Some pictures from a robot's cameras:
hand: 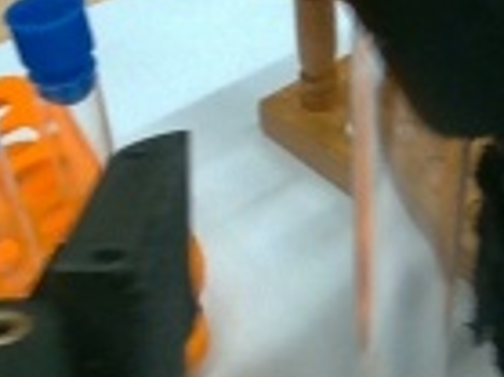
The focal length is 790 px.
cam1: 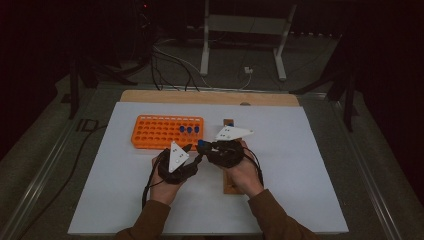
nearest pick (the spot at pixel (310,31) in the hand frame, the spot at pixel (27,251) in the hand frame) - the spot at pixel (27,251) in the hand frame
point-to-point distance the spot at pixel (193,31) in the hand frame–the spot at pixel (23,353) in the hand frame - 33cm
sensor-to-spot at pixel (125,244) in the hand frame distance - 8cm
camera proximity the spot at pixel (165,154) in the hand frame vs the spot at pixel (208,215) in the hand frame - the spot at pixel (165,154) in the hand frame
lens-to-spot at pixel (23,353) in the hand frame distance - 7cm
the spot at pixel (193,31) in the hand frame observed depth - 38cm
